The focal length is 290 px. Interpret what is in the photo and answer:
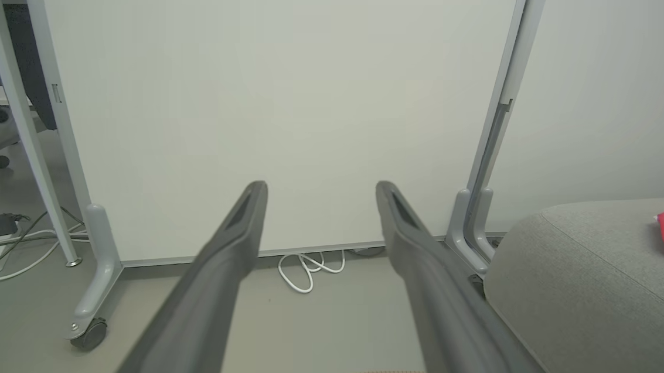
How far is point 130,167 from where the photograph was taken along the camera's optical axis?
0.618 m

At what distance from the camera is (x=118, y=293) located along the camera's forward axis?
2.381 ft

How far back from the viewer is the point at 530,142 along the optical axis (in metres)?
0.809

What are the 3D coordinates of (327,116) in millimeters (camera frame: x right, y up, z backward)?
(-9, 165, -656)

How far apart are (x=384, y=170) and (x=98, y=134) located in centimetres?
65.4

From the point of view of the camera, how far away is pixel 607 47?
718 millimetres

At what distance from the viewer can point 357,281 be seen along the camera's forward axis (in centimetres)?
81.7

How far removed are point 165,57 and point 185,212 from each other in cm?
35.5

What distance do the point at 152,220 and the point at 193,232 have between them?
0.099 meters

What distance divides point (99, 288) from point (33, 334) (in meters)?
0.167

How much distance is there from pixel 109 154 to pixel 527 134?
3.467 ft

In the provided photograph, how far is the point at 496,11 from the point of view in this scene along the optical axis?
0.621 meters

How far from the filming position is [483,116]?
0.739m

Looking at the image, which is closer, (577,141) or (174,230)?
(174,230)

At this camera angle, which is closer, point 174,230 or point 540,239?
point 540,239

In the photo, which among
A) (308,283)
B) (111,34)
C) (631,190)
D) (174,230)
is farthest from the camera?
(631,190)

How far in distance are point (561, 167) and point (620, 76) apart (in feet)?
0.991

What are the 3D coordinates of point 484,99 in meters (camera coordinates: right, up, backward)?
(0.395, 0.224, -0.719)

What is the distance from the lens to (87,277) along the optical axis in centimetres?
76.5

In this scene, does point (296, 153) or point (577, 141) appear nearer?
point (296, 153)

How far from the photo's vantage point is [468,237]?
917 millimetres

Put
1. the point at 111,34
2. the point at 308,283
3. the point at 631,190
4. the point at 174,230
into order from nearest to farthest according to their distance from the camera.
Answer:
the point at 111,34
the point at 174,230
the point at 308,283
the point at 631,190

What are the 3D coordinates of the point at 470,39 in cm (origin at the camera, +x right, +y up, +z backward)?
(32.4, 34.4, -64.0)
